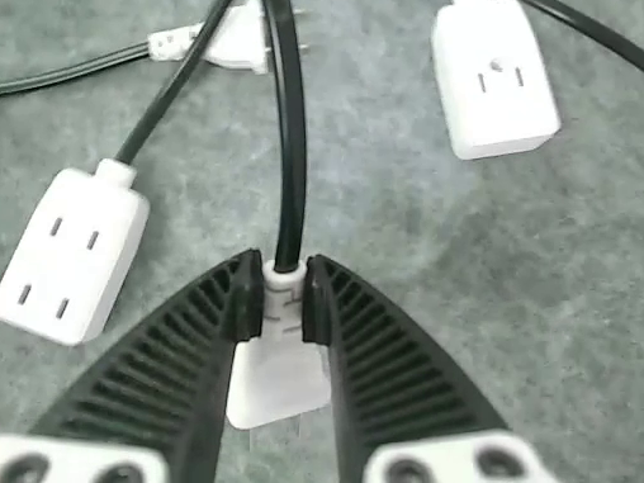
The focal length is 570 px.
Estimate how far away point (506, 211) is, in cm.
19.6
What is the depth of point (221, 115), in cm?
19.9
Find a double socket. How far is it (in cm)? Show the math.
Pixel: (71, 255)
Edge pixels: (38, 335), (115, 162)
Size in pixels = √((115 - 38)² + (335 - 162)²) = 189 px
Actual size ≈ 5.7 cm
Depth = focal length · actual size / size in pixels = 570 · 5.7 / 189 = 17.2 cm
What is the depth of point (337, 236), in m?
0.194
